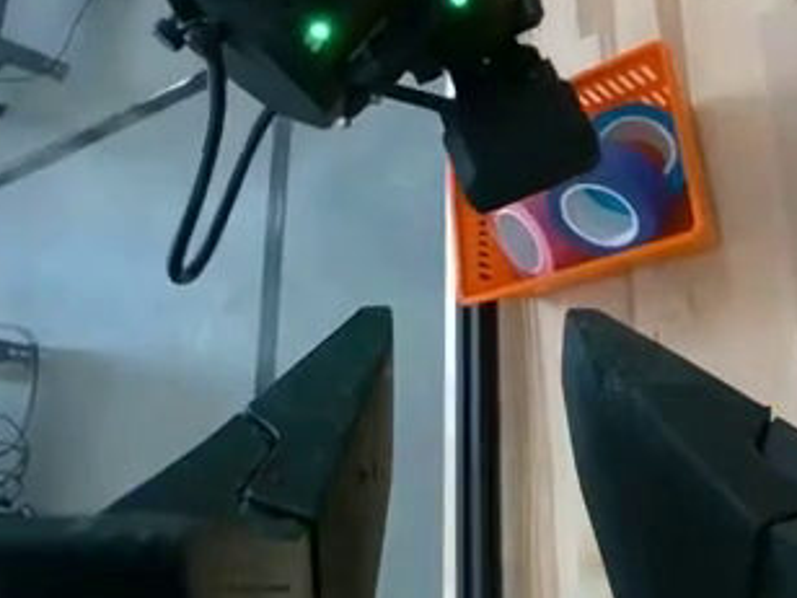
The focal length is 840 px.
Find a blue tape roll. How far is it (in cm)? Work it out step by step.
Location: (611, 203)
Opposite edges: (571, 245), (657, 163)
Apparent size = sqrt((657 - 571)**2 + (245 - 163)**2) = 119 px
Real size ~ 6.4 cm
Distance = focal length * real size / apparent size = 840 * 6.4 / 119 = 45.2 cm
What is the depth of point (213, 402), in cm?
213.5
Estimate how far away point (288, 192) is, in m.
2.146
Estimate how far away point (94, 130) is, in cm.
302.5
